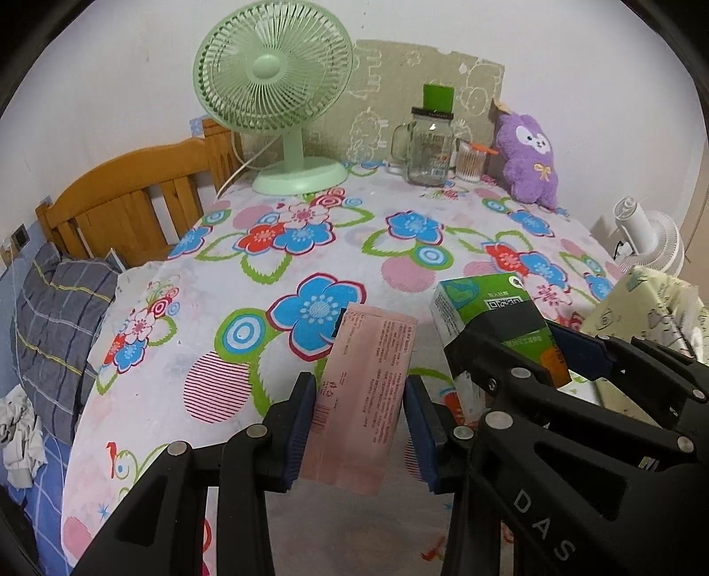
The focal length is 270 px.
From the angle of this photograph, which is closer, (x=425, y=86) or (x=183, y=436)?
(x=183, y=436)

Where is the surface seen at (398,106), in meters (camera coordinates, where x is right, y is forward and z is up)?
(0.082, 0.437, 0.412)

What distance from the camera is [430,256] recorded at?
28.3 centimetres

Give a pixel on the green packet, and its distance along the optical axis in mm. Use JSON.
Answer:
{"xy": [481, 306], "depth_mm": 122}

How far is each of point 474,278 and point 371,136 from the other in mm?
496

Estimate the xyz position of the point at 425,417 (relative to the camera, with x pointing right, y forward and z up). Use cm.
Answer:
(2.3, 8.4, -3.6)

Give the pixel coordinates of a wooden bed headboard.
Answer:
(124, 200)

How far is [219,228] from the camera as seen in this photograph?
13.03 inches

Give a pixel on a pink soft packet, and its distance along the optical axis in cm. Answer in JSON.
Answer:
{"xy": [366, 399], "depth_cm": 11.4}

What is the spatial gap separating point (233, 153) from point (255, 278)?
15.73 inches

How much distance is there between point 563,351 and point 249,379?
0.20 meters

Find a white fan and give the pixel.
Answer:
[652,239]

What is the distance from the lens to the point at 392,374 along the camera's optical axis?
121 millimetres

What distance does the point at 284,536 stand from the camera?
0.359 feet

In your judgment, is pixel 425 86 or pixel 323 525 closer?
pixel 323 525

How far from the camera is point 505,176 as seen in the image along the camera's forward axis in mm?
438

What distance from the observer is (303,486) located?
132mm

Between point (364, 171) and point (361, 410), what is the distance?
478 millimetres

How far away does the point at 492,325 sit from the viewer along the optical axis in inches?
4.55

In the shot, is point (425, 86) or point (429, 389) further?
point (425, 86)

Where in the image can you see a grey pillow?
(58, 319)

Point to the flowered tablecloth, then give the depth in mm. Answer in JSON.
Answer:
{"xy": [248, 377], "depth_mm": 183}

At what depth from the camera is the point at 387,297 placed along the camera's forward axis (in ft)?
0.78
